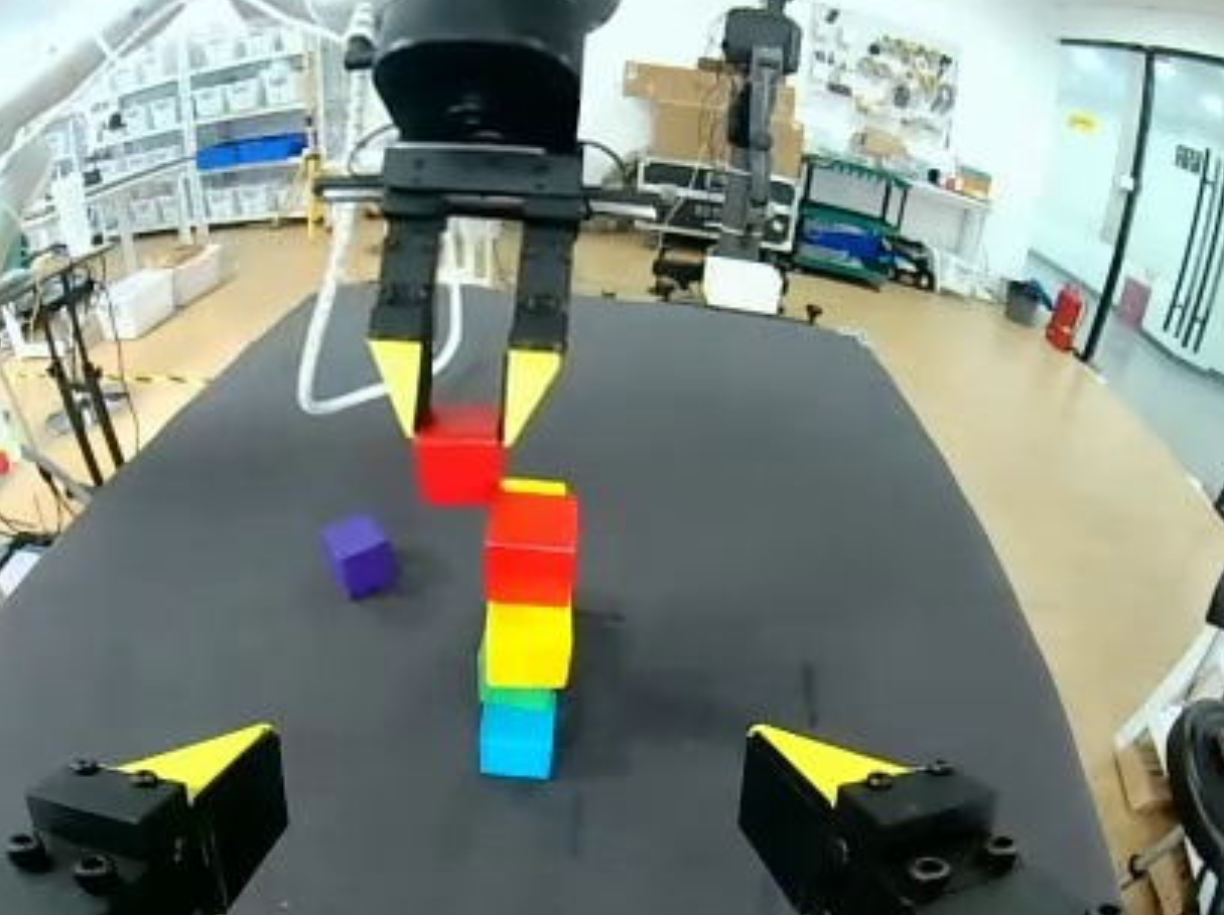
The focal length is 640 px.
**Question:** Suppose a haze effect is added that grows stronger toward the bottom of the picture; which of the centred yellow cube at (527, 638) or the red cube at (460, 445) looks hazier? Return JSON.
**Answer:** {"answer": "the centred yellow cube"}

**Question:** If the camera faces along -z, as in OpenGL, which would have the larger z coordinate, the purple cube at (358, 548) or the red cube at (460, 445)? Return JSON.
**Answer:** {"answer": "the red cube"}

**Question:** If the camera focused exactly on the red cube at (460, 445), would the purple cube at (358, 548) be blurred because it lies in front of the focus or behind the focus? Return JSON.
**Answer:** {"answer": "behind the focus"}

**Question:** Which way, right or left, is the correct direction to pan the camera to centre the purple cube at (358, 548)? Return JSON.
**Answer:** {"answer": "left"}

